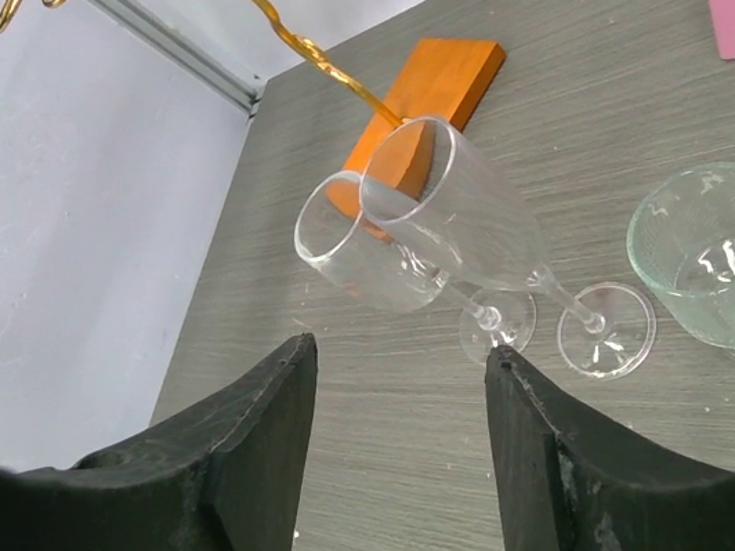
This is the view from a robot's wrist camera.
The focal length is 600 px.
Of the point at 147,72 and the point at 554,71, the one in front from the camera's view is the point at 554,71.
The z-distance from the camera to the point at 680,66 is 42.9 cm.
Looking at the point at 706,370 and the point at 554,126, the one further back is the point at 554,126.
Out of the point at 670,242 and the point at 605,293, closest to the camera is the point at 670,242.
